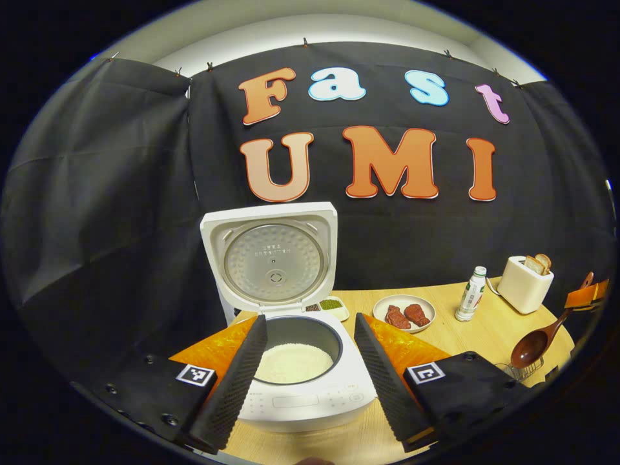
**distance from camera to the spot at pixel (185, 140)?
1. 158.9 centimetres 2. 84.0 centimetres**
2. 84.0 centimetres

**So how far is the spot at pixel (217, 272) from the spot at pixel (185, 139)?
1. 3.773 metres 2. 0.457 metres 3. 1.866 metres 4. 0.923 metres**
4. 0.923 metres

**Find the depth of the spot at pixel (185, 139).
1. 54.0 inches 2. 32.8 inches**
2. 32.8 inches

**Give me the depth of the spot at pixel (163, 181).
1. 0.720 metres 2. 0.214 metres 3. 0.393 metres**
1. 0.720 metres

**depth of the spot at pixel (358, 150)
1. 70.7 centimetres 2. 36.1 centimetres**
1. 70.7 centimetres

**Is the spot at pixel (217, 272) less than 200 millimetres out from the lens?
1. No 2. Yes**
1. No

